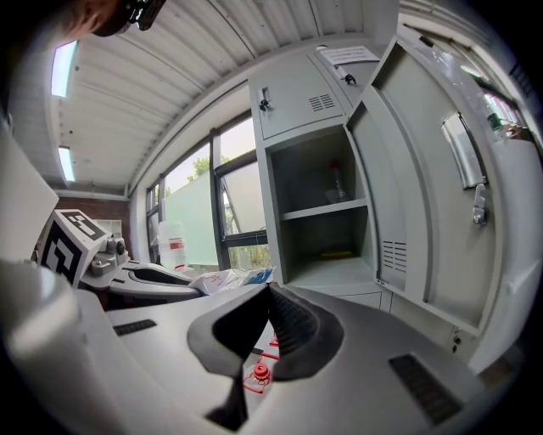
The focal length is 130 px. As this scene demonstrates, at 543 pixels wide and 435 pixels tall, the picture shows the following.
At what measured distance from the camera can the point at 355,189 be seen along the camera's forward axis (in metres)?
0.41

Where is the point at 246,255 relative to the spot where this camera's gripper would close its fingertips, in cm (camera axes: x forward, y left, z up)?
(129.1, 28.0, -36.7)

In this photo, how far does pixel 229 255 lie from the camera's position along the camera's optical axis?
141.2cm

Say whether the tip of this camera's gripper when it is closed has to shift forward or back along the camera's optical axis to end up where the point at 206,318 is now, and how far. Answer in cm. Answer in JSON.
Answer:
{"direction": "back", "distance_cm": 6.0}

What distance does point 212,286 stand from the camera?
12.9 cm

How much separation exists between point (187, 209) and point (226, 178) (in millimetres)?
828

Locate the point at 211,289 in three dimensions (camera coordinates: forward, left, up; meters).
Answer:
(0.127, 0.068, -0.081)

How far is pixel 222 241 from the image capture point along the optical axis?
52.68 inches

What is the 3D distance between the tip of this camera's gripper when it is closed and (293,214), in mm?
295

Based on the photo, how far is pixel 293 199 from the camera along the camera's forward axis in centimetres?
73.0

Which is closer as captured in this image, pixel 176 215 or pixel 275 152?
pixel 275 152

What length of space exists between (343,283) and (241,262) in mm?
1309

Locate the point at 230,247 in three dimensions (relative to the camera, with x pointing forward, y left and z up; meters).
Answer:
(1.407, 0.475, -0.339)

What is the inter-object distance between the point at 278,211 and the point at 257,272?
0.25 m

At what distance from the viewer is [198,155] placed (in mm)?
1667

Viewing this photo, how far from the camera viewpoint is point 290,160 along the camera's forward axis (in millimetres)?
477

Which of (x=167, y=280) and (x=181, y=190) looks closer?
(x=167, y=280)

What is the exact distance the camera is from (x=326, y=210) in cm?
34.7

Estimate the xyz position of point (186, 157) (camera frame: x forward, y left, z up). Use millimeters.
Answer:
(1783, 1423, 1004)

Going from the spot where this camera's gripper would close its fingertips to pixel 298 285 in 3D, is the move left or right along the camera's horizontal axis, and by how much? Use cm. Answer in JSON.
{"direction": "right", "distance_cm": 7.9}

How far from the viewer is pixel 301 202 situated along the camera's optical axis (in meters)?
0.71

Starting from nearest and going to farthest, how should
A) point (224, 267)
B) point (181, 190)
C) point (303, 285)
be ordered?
point (303, 285), point (224, 267), point (181, 190)

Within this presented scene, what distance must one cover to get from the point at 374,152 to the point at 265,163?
28.4 cm

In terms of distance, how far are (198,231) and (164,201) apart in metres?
1.32

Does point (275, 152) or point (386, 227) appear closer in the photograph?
point (386, 227)

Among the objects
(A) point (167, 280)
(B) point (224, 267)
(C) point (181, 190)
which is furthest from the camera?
(C) point (181, 190)

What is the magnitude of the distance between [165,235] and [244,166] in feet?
3.46
